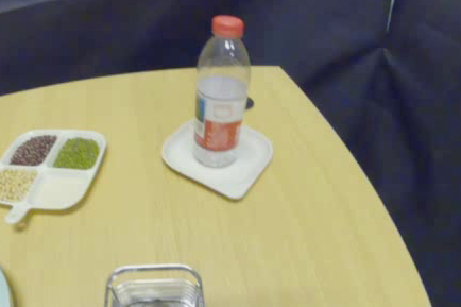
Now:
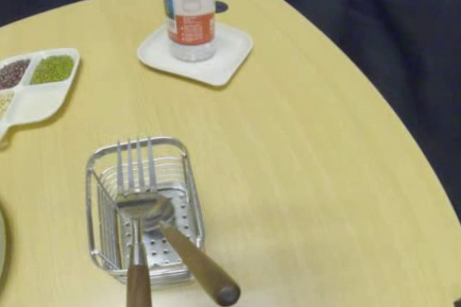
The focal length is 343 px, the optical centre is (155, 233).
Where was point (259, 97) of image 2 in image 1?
[271, 210]
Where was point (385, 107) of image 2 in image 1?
[388, 222]
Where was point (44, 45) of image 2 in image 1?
[72, 122]
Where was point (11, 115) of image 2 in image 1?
[32, 196]
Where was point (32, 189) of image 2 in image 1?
[44, 277]
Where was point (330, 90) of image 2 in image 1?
[339, 205]
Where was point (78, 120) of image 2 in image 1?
[96, 214]
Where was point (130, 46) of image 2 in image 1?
[155, 140]
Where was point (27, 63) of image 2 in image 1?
[53, 140]
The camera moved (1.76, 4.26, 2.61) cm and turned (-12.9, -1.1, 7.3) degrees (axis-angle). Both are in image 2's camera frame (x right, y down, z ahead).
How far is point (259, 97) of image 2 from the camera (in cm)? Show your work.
Same point in image 1: (271, 210)
Lens distortion: too large to triangulate
Depth by eye ≈ 36.2 cm
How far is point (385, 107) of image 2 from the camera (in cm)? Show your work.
Same point in image 1: (388, 222)
Lens distortion: too large to triangulate
Depth by eye ≈ 33.4 cm
